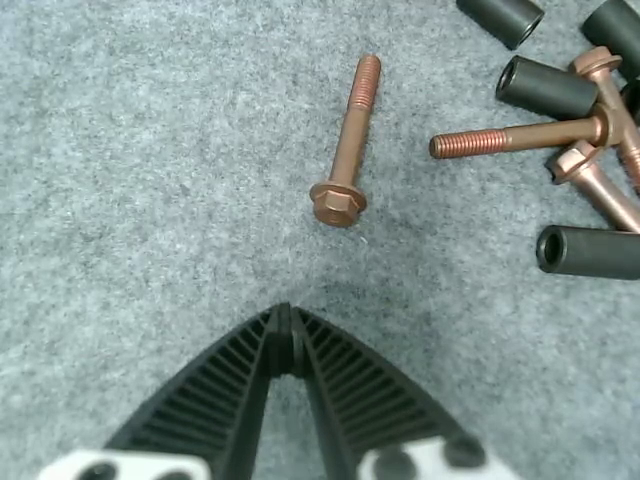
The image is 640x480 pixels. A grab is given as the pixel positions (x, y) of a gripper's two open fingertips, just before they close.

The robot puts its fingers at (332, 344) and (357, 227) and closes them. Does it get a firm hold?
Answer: No

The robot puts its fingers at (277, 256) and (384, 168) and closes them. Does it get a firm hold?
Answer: No

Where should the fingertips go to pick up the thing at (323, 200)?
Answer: [[246, 198], [420, 220]]

